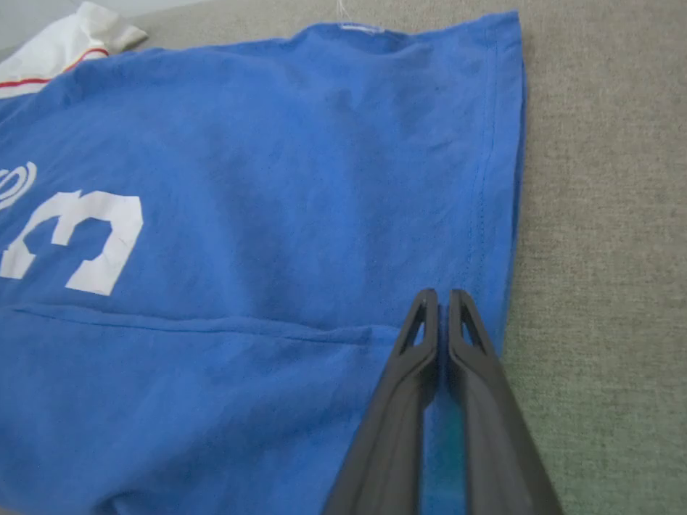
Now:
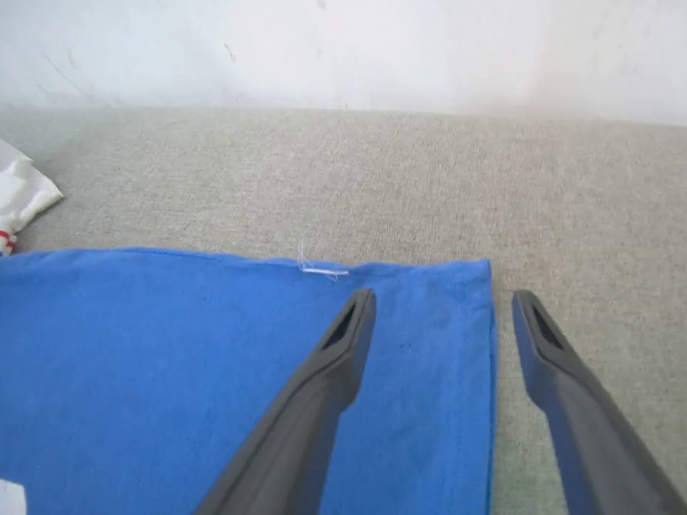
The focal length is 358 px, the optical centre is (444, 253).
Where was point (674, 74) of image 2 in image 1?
out of view
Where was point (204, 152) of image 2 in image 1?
[210, 32]
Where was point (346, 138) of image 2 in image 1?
out of view
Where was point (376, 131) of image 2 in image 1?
out of view
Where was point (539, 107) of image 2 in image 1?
out of view
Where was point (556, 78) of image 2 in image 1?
out of view
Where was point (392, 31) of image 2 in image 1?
out of view
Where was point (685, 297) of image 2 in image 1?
out of view
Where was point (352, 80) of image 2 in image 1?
out of view
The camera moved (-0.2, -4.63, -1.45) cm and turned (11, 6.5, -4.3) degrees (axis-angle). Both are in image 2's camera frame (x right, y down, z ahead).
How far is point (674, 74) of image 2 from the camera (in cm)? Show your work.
In image 1: out of view, so can't triangulate
Estimated depth ≈ 36.3 cm
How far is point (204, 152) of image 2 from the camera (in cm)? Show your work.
In image 1: (210, 32)
Lens distortion: too large to triangulate
Estimated depth ≈ 27.2 cm
